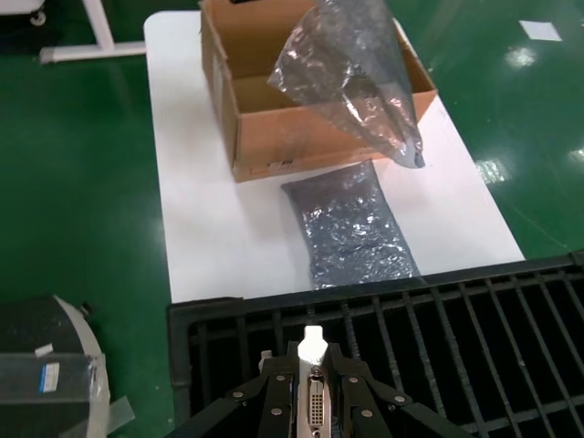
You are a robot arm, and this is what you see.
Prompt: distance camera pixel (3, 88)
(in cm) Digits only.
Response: 135.0

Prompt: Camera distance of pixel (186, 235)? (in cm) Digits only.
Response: 54.9

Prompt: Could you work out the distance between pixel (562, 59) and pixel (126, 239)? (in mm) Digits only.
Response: 2716

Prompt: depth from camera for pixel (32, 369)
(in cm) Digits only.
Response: 80.4

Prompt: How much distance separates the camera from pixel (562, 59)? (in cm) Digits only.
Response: 223.8

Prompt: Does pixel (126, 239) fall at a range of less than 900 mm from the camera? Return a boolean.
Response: false

